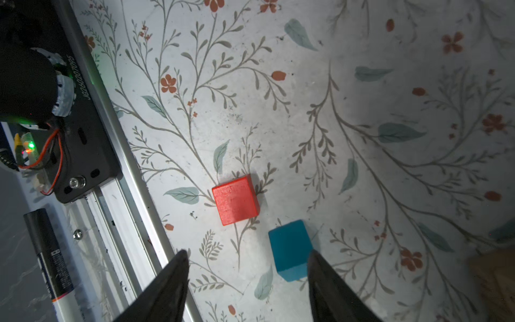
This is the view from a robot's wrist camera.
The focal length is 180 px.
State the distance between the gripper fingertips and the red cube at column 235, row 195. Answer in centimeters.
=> The gap is 5.2 centimeters.
